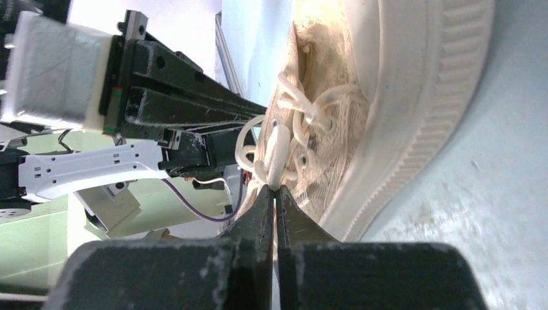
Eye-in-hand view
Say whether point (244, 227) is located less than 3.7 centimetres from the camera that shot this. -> No.
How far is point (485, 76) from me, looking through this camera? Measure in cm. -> About 10.8 centimetres.
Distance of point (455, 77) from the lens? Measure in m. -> About 0.103 metres.
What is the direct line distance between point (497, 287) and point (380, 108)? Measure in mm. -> About 93 millimetres.
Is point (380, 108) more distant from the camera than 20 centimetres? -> No.
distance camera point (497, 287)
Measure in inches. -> About 4.7 inches.
